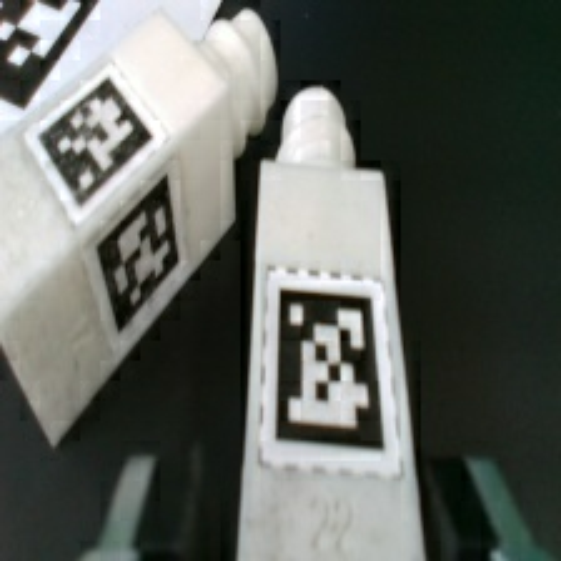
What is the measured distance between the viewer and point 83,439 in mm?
100

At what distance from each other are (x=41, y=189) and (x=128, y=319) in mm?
27

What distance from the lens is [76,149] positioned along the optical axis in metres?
0.10

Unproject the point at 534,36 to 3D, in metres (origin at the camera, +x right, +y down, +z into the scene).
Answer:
(0.116, -0.062, 0.183)

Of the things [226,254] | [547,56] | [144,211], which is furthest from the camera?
[547,56]

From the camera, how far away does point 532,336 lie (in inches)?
4.71

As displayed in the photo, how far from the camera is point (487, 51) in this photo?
0.577 feet

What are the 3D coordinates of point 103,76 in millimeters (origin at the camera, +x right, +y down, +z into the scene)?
(-48, -30, 106)

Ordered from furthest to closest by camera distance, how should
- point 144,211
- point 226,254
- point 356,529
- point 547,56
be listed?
point 547,56
point 226,254
point 144,211
point 356,529

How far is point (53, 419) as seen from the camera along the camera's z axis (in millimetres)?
95

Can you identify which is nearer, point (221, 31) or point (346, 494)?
point (346, 494)

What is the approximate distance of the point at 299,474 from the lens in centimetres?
6.7

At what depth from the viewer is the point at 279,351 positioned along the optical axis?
76 mm

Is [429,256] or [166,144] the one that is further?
[429,256]

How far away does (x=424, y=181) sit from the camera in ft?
0.47

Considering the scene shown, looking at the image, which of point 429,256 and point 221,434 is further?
point 429,256

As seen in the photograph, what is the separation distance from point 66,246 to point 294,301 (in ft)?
0.16

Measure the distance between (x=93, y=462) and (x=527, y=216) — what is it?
0.468 feet

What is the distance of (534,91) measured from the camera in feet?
0.55

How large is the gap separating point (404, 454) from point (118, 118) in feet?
0.27

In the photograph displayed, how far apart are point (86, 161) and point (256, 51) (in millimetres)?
57

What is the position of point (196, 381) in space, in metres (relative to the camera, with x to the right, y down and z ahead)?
(-0.024, 0.016, 0.108)

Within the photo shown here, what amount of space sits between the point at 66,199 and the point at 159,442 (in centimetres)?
3.9
